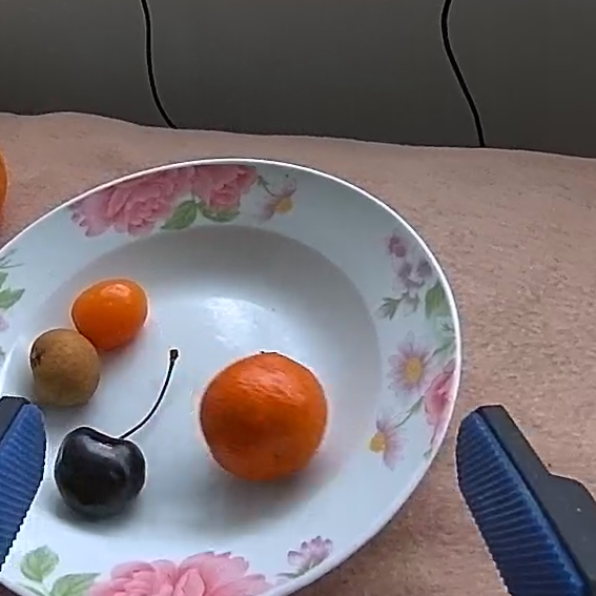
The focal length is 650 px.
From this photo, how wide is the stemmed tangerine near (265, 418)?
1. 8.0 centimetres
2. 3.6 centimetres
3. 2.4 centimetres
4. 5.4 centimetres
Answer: 2.
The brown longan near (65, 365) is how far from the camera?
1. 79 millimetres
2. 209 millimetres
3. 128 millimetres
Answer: 2.
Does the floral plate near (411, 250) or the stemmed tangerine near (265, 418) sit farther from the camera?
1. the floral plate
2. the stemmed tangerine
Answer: 1.
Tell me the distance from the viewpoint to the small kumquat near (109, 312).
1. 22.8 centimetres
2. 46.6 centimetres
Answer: 1.
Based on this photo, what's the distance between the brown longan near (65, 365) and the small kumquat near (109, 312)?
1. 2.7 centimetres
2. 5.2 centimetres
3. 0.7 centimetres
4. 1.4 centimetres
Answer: 1.
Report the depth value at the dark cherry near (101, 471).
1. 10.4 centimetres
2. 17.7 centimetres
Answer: 2.
